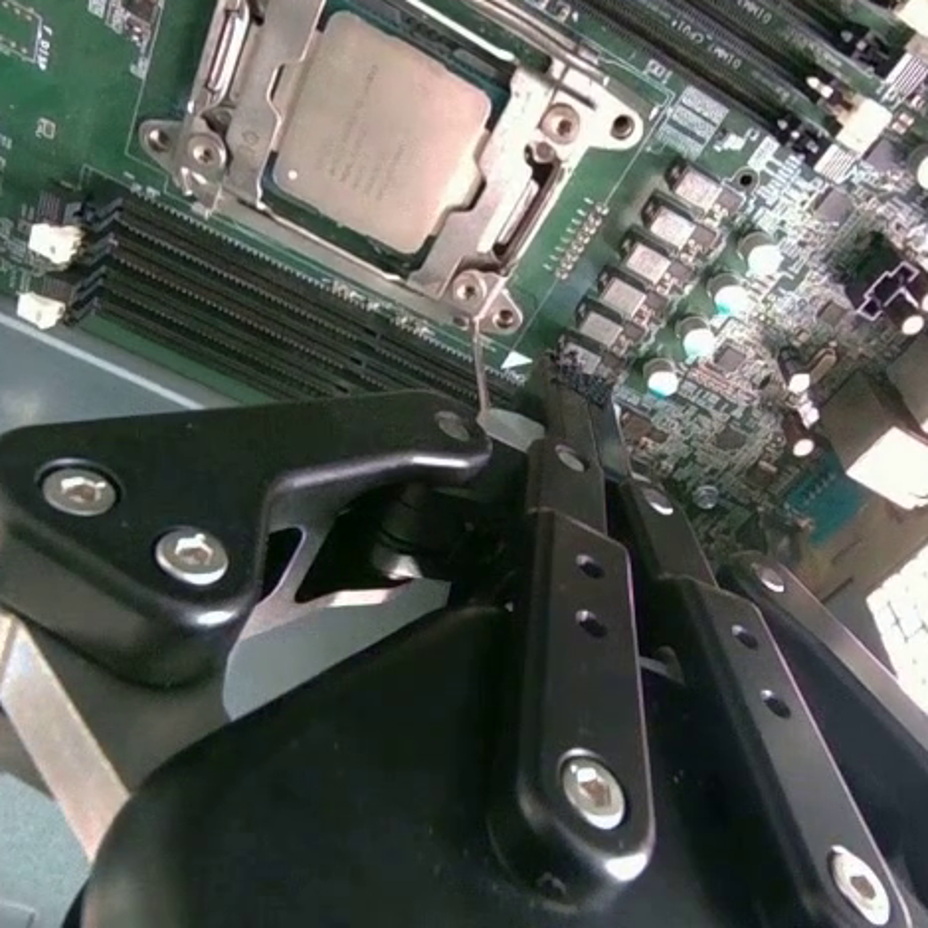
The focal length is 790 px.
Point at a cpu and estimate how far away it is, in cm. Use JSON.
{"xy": [380, 127], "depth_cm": 17.4}
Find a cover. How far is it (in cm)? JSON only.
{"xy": [521, 186], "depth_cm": 18.1}
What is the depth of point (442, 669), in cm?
7.8
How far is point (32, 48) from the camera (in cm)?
17.6
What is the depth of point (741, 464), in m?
0.232
